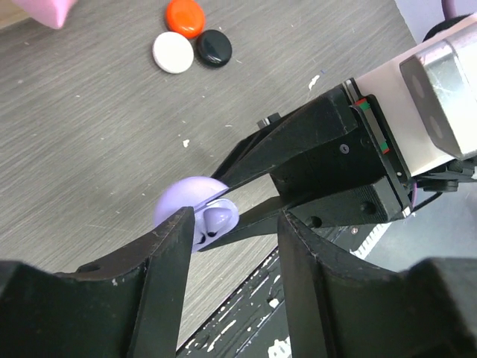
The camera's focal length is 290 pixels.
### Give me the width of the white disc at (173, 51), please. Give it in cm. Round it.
5 cm or so.

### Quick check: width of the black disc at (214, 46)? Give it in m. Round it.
Looks like 0.05 m.

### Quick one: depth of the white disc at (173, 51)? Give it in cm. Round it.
36 cm.

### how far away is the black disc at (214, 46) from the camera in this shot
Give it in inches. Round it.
Roughly 15 in.

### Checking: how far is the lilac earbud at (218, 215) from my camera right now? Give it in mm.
I'd say 173 mm.

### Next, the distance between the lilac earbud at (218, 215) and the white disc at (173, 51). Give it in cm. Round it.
The distance is about 26 cm.

